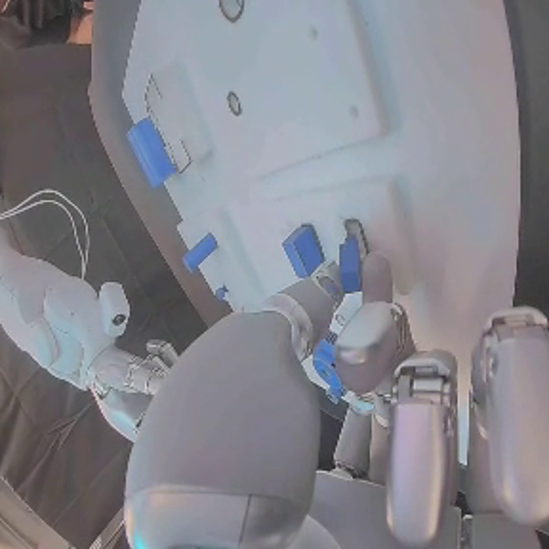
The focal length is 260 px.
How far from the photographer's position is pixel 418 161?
0.306 ft

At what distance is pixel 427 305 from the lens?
125 mm

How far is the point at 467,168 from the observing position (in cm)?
7.8

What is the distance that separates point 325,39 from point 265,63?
3.8 cm

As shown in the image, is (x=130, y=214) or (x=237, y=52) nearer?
(x=237, y=52)

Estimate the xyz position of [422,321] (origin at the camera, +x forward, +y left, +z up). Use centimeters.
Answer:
(13.3, -8.5, -2.0)

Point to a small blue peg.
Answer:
[326,365]

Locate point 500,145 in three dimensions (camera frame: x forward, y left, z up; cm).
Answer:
(6.5, -7.5, 4.0)

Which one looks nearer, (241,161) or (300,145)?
(300,145)

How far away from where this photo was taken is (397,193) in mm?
106

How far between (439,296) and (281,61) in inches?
4.79

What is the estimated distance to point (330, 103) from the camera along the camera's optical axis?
10.4cm

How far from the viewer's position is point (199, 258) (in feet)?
0.874

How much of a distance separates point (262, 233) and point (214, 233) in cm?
7.4

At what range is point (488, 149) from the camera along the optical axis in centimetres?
6.9

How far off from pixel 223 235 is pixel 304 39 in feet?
0.581

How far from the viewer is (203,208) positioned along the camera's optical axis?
29.2 centimetres

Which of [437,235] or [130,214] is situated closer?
[437,235]
